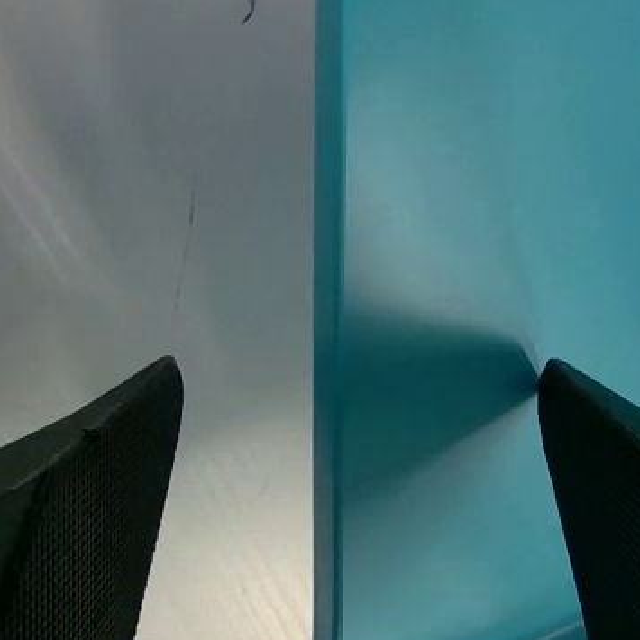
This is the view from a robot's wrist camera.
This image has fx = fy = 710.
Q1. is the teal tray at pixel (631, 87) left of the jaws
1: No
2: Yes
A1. 1

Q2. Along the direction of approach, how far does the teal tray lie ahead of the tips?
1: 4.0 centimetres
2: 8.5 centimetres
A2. 1

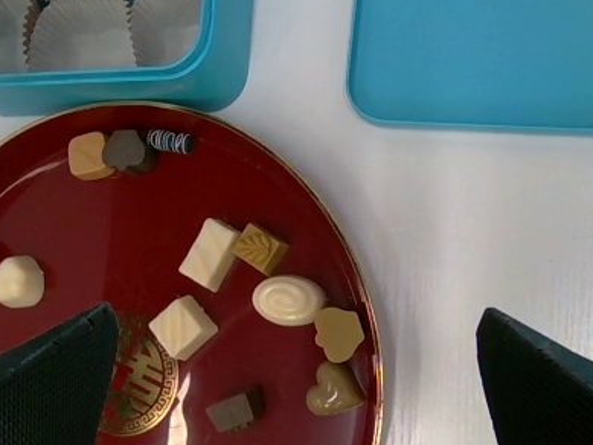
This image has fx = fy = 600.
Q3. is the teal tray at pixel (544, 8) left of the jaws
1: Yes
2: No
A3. 2

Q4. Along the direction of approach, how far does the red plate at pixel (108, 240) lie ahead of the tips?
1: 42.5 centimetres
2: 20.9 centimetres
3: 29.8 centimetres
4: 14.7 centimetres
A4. 4

